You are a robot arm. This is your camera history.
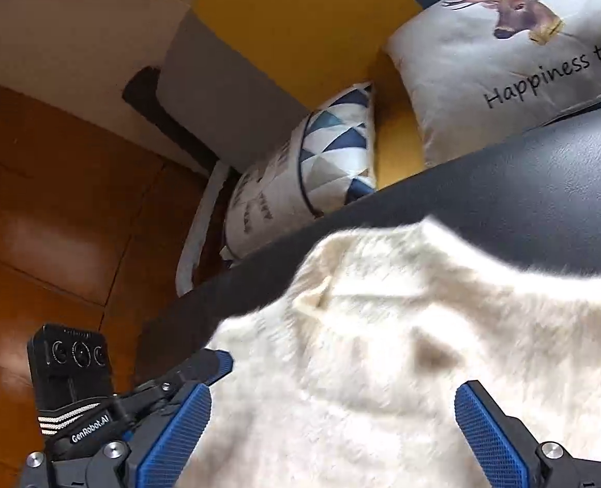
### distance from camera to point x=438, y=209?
Estimated at 18.9 cm.

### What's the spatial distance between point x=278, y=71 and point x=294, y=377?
That's roughly 70.9 cm.

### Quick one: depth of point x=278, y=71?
It's about 69.2 cm away.

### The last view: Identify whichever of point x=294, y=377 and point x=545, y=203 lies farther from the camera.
Point x=294, y=377 is more distant.

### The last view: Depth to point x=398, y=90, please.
Roughly 62.9 cm.

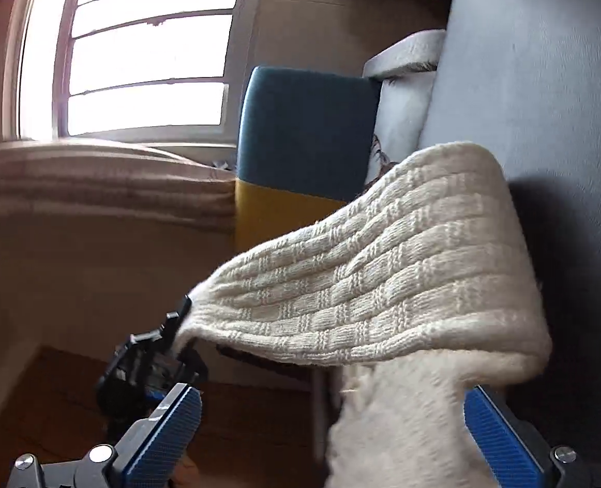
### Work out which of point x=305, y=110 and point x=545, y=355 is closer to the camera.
Point x=545, y=355, I think.

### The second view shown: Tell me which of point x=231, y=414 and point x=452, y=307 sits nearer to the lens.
Going with point x=452, y=307.

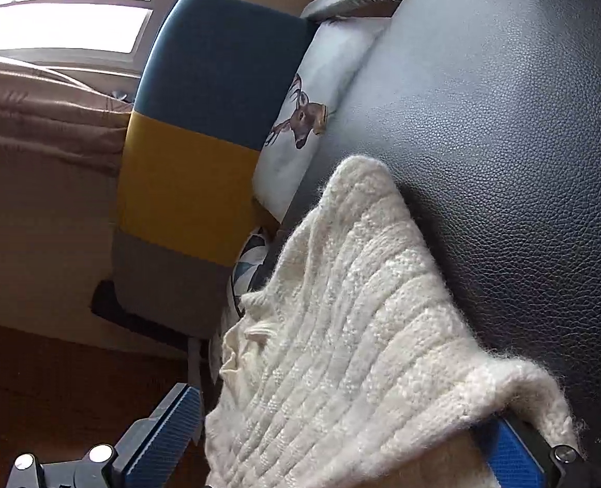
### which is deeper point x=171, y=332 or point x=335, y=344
point x=171, y=332

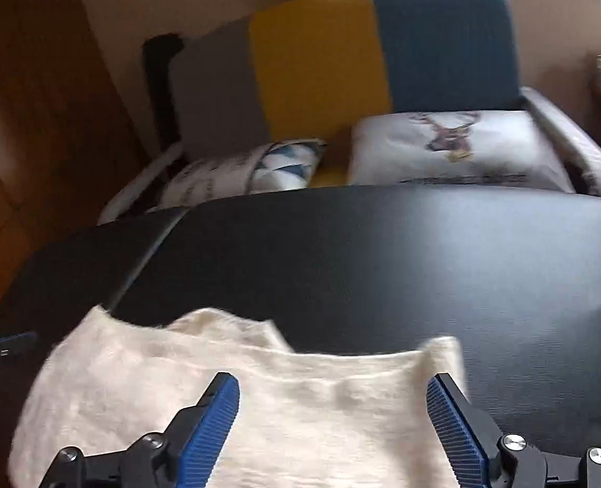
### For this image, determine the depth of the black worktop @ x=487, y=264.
29.9 cm.

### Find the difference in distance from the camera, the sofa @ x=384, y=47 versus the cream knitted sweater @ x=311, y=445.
Something like 50.8 cm.

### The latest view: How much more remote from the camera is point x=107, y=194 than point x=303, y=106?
Depth difference is 44.9 cm.

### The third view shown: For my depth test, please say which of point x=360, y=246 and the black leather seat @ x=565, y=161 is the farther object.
Point x=360, y=246, by depth.

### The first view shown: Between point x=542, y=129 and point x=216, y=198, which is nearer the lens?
Point x=542, y=129 is nearer.

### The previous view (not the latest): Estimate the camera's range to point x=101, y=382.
Somewhere near 128.3 cm.

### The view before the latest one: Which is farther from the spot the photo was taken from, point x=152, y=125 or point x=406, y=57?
Point x=152, y=125 is farther.

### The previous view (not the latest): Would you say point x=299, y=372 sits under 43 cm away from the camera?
yes

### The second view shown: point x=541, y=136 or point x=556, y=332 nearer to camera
Point x=556, y=332 is in front.

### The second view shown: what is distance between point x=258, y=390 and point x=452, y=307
Just about 187.5 cm.

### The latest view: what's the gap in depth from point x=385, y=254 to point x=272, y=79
50.2 cm more distance.

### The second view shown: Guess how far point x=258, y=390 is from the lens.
About 175.2 cm.

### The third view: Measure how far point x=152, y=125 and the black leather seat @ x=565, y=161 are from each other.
That's roughly 89.5 cm.

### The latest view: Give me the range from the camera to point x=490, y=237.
Depth: 32.9 cm.

